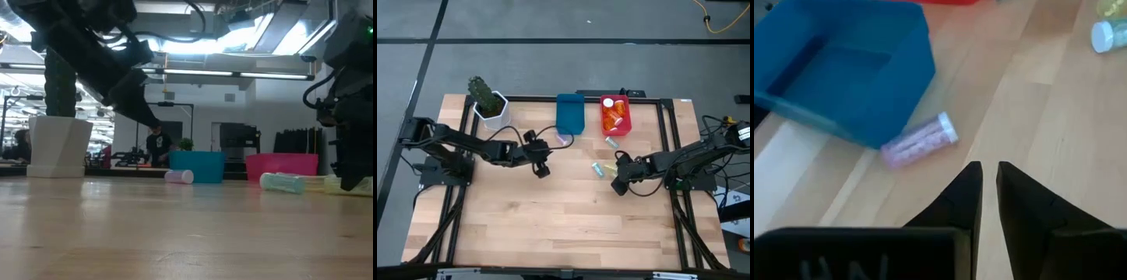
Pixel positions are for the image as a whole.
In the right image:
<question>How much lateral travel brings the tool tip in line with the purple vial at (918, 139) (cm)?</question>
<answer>Left: 4.6 cm.</answer>
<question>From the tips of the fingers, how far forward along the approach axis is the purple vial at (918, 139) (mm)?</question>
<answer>109 mm.</answer>
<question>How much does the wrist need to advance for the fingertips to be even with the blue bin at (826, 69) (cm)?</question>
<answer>22.9 cm.</answer>
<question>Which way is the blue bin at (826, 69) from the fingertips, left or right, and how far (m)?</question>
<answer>Left: 0.173 m.</answer>
